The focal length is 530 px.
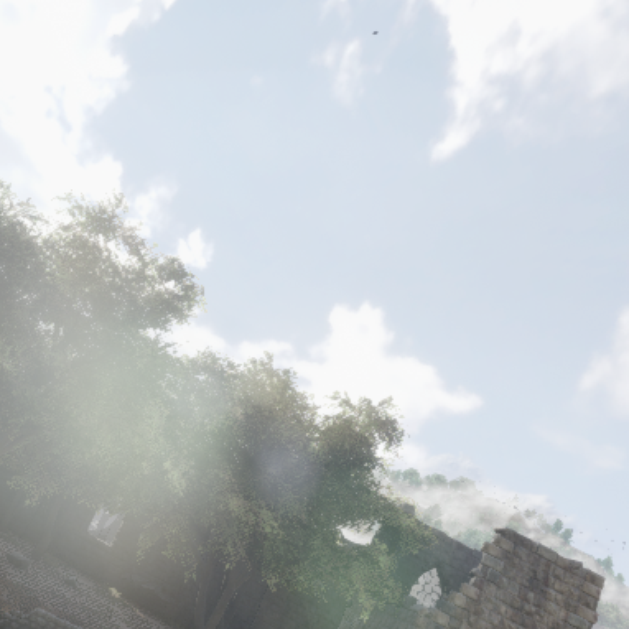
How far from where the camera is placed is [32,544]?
2411 cm

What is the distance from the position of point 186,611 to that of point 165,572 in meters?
2.43

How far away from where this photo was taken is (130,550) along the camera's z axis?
26690mm

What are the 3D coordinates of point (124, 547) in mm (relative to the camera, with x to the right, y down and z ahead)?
(-10608, 13095, 26647)

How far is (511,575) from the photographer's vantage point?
18.5 metres

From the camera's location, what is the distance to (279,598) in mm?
28184

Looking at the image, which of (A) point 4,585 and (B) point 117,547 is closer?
(A) point 4,585

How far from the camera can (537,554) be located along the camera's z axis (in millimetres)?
19062

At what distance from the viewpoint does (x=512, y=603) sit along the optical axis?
59.4 ft

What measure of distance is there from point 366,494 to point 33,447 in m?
14.1

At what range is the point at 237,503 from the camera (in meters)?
15.7

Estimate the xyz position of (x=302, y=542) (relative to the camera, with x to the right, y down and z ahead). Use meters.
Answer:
(-0.47, 8.04, 17.53)

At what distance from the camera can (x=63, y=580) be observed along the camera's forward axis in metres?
19.6

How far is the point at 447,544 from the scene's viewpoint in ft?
78.5

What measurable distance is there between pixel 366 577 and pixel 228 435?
260 inches

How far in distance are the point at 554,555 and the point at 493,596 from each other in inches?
111

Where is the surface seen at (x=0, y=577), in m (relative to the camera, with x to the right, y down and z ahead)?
(-10.20, 8.58, 14.83)

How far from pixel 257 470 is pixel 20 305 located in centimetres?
926

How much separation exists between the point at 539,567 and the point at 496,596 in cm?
201

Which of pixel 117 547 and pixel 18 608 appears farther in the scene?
pixel 117 547
